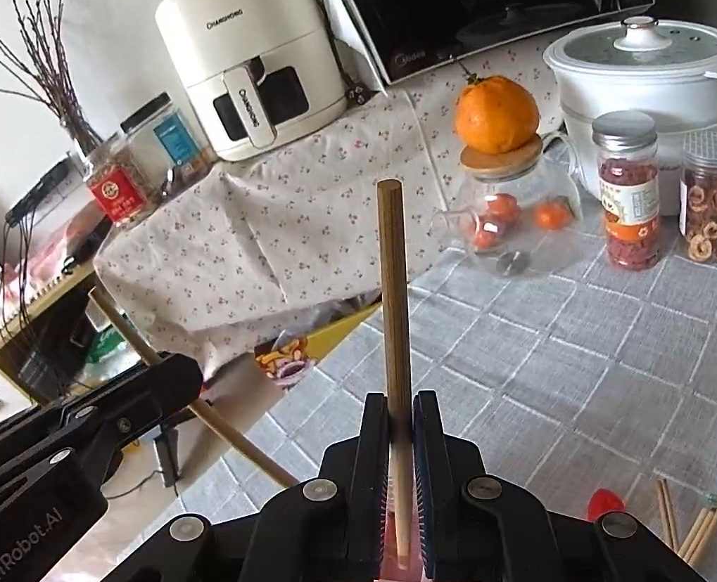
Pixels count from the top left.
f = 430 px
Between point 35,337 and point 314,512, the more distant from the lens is point 35,337.
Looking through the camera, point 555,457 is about 10.9 in away.
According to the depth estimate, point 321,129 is 23.7 in from the camera.
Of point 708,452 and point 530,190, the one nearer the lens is point 708,452.
